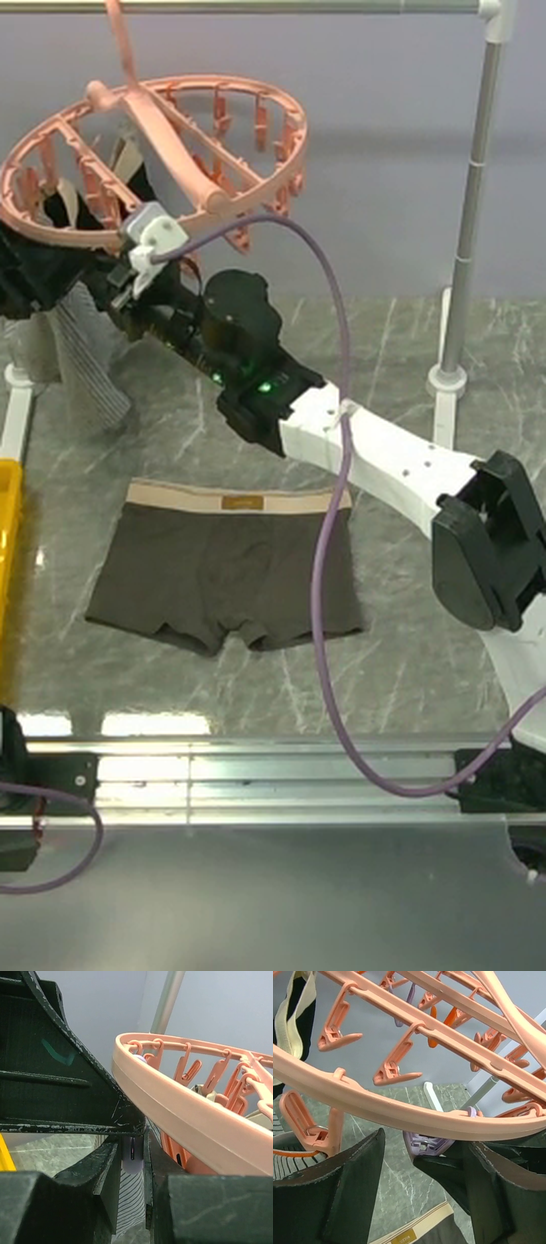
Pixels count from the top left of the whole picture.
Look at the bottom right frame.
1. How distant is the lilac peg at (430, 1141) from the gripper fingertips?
~0.8cm
